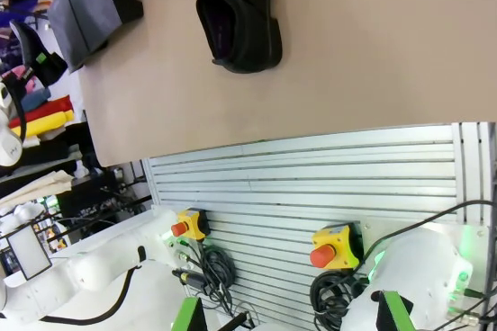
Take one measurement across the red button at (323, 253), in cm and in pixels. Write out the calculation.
Real size: about 5.1 cm
Endpoints: (312, 264), (332, 246)
Size in pixels = sqrt((332 - 312)^2 + (264 - 246)^2) = 27 px
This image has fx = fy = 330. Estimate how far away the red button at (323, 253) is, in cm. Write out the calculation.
Distance from the camera = focal length * real size / size in pixels = 330 * 5.1 / 27 = 62.3 cm
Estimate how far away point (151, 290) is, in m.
1.708
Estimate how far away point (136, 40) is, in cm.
64.1
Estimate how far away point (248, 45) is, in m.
0.386
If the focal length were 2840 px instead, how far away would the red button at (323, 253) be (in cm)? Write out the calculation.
Distance from the camera = focal length * real size / size in pixels = 2840 * 5.1 / 27 = 536.4 cm
